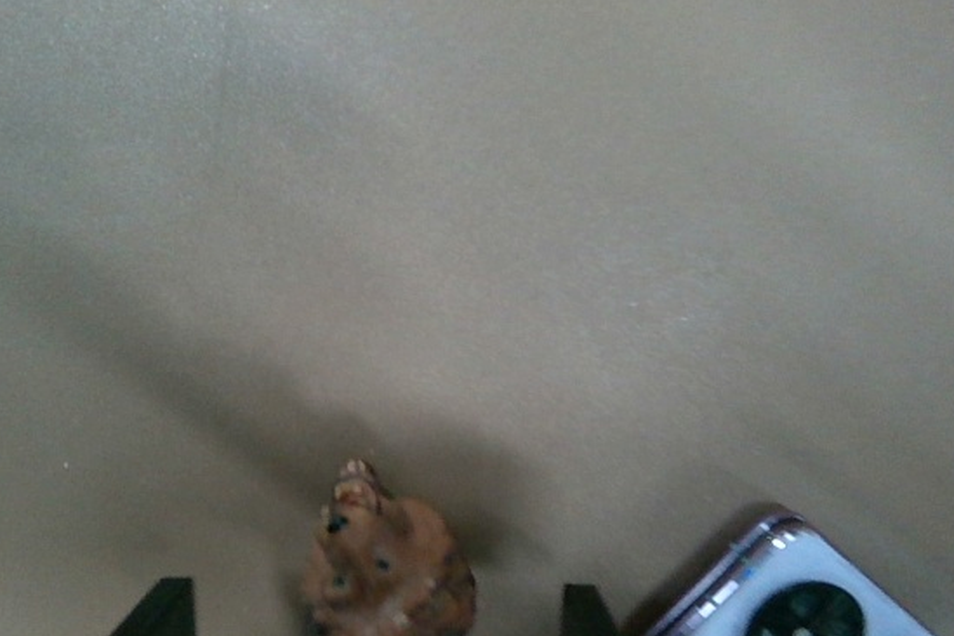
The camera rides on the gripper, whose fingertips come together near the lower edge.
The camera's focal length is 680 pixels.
Question: Is the phone at (782, 622) right of the gripper or left of it? Reply in plain English.
Answer: Should be right.

Question: Tell me the distance from the viewpoint to the phone at (782, 622). (in m) Reply in plain English.
Answer: I'd estimate 0.169 m.

